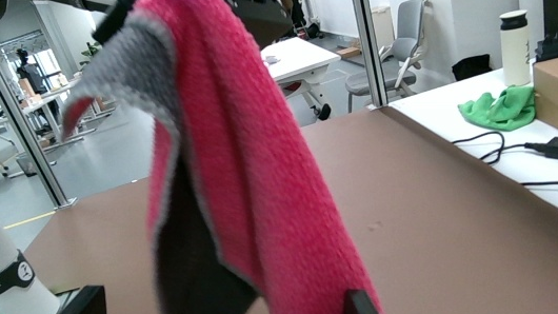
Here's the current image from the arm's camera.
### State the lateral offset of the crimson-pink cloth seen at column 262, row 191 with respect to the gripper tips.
right by 14 mm

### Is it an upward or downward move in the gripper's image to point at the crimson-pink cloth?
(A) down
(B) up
B

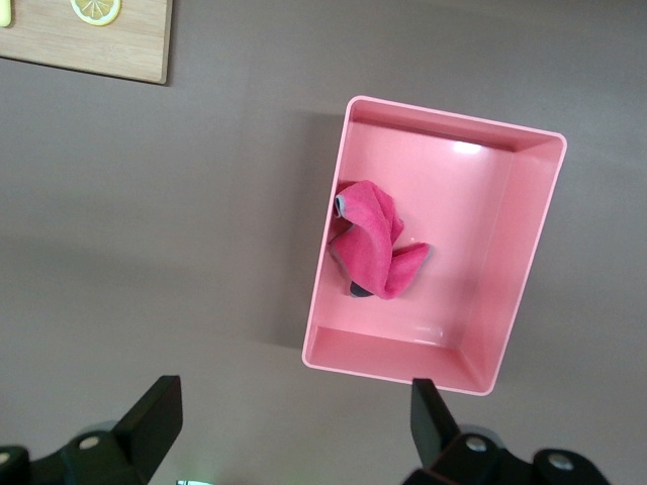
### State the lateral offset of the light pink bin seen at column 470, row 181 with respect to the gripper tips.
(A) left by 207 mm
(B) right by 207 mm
B

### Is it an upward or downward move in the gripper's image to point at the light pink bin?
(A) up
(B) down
A

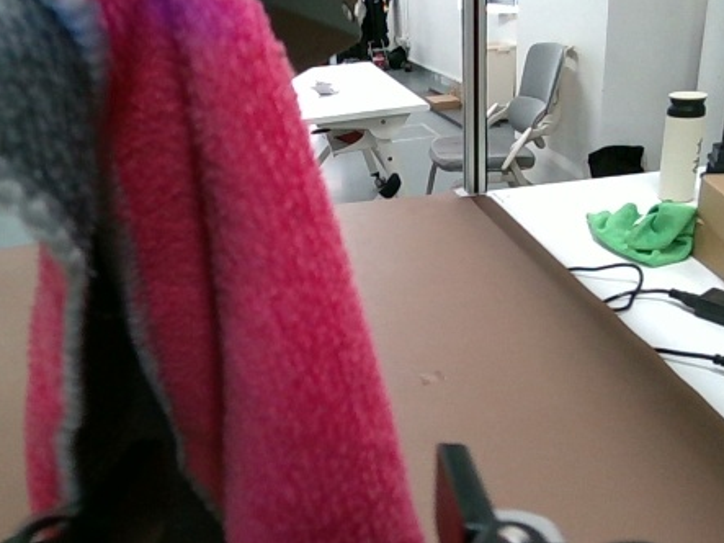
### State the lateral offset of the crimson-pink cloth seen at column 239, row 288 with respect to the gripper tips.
left by 8 mm

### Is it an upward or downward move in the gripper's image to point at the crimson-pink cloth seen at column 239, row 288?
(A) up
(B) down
A

